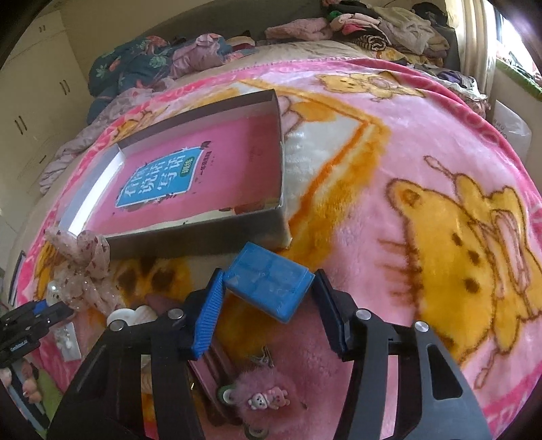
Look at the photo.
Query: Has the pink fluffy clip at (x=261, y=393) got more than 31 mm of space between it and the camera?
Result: Yes
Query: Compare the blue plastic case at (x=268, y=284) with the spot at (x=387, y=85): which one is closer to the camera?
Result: The blue plastic case at (x=268, y=284)
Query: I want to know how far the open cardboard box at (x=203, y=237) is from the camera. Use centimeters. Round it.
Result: 13 cm
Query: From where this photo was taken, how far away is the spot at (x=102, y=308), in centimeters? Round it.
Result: 11 cm
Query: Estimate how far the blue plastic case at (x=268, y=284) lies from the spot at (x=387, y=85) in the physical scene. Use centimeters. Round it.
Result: 43 cm
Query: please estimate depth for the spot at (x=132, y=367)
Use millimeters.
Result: 50 mm
